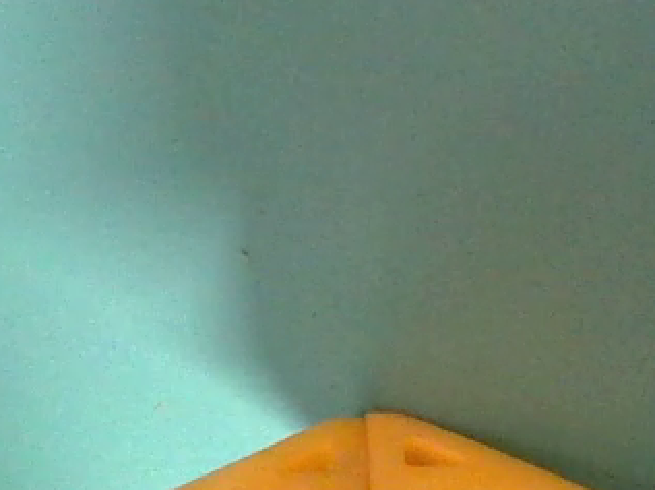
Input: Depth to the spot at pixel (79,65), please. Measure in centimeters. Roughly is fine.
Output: 9 centimeters
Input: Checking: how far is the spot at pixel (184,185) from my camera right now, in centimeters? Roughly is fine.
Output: 9 centimeters
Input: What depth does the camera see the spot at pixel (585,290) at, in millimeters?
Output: 67 millimeters
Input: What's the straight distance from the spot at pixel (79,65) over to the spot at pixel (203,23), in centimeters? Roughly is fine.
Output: 2 centimeters
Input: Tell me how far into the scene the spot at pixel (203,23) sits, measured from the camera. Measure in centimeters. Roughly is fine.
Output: 8 centimeters
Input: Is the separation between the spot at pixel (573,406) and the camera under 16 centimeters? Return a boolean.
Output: true
